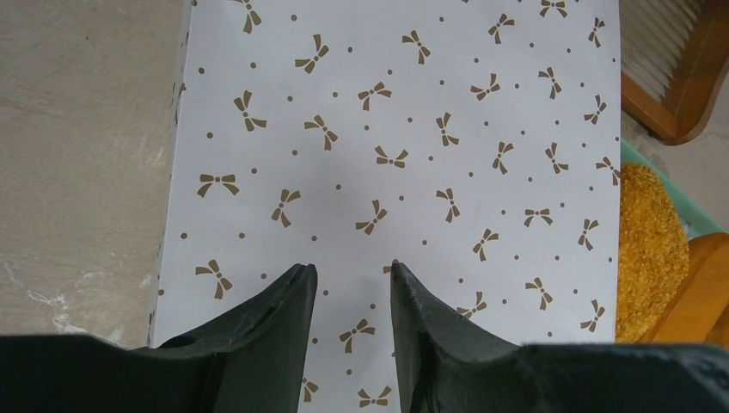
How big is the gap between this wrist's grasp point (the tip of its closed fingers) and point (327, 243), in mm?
35

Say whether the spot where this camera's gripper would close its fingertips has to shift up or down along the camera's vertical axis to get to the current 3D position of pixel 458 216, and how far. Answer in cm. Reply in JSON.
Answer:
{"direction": "up", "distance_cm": 2.1}

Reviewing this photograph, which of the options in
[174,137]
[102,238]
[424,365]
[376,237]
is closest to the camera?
[424,365]

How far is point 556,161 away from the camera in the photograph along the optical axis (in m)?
0.210

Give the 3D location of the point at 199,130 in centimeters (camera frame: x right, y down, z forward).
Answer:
(-7.2, -3.4, 15.7)

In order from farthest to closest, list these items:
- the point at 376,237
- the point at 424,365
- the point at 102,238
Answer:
1. the point at 102,238
2. the point at 376,237
3. the point at 424,365

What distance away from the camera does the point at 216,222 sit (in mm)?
163

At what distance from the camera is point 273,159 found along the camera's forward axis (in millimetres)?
172

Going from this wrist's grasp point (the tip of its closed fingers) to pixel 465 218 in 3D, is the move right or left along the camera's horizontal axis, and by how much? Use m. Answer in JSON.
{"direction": "right", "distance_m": 0.059}

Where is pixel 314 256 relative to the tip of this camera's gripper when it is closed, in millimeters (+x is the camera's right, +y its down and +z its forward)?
(-19, -2, 29)

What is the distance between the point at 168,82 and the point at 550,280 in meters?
0.252

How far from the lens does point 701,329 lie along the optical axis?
0.319 m

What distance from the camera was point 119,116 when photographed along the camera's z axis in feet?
0.706

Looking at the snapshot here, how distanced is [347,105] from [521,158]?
0.332 ft

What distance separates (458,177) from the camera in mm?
199

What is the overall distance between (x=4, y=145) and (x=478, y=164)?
25.7 cm

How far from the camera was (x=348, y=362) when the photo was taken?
7.02 inches

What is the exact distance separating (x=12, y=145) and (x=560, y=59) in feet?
1.010

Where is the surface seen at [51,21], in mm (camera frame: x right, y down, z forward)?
(-174, -103, 201)

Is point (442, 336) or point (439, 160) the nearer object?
point (442, 336)

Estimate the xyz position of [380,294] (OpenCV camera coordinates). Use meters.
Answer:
(0.005, 0.042, 0.185)

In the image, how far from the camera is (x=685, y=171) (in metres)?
0.384

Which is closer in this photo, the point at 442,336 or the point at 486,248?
the point at 442,336

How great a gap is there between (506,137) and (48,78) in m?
0.255

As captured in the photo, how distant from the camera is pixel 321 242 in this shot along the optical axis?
0.587ft

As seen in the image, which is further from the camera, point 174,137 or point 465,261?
point 465,261

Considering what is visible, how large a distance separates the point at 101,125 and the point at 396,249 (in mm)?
185
